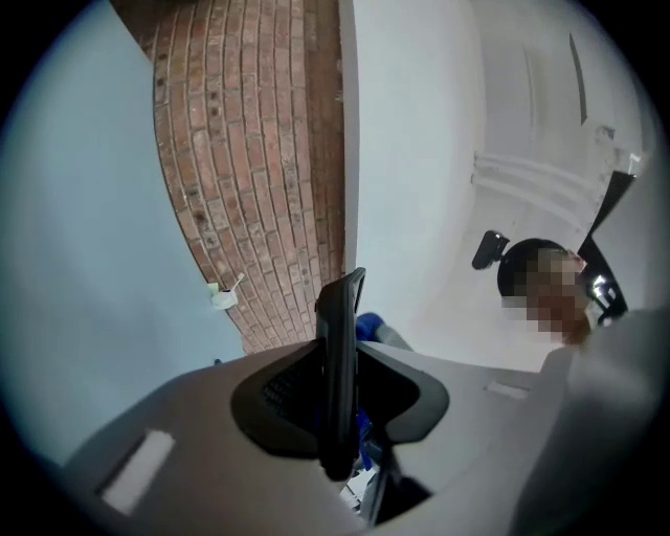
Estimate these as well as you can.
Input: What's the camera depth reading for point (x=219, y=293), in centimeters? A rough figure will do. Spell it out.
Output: fifty-six centimetres
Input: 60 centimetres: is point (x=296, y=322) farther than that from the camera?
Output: yep
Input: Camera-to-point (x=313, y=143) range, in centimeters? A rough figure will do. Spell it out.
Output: fifty-three centimetres
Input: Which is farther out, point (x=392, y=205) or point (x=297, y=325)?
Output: point (x=297, y=325)
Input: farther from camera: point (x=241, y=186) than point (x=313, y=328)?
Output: nope
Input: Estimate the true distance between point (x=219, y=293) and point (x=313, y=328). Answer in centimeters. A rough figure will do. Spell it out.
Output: seventy-two centimetres
